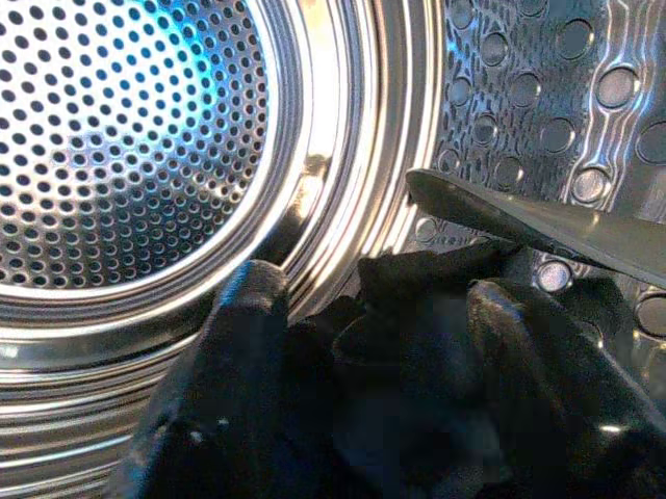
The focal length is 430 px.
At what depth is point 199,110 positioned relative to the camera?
37.0 cm

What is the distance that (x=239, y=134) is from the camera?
1.310ft

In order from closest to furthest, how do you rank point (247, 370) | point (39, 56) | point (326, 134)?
point (247, 370) < point (39, 56) < point (326, 134)

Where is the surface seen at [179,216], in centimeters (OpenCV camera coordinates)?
(-14.4, -2.9, 38.9)

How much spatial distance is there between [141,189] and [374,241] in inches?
8.58

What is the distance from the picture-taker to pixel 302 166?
1.396 feet

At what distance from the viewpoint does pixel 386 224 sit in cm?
41.8

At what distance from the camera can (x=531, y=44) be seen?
319 millimetres

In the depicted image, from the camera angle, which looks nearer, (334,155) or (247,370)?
(247,370)

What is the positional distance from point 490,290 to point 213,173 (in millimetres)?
350

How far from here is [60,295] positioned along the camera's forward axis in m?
0.354

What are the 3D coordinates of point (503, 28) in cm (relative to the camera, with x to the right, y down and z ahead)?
(13.2, -17.5, 33.4)

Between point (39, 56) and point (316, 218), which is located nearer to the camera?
point (39, 56)

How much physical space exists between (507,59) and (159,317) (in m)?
0.370

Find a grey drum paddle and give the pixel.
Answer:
(540, 225)

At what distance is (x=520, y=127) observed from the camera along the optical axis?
1.133ft

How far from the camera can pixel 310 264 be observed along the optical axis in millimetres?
425

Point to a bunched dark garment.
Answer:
(407,353)

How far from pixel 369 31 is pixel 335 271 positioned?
22.4 cm
